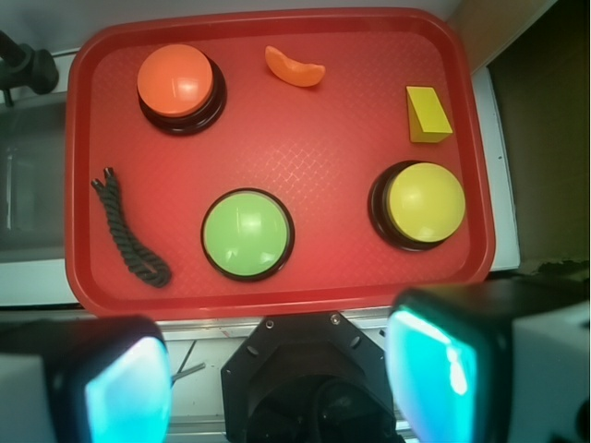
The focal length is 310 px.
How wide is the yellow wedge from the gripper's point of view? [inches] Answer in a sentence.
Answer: It's about 1.4 inches across.
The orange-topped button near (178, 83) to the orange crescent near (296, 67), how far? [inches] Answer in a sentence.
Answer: They're about 4.3 inches apart.
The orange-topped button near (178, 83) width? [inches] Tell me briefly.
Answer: roughly 2.7 inches
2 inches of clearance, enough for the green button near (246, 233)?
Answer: No
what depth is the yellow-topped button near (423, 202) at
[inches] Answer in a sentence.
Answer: That's 10.3 inches.
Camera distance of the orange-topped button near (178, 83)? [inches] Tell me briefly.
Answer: Roughly 10.2 inches.
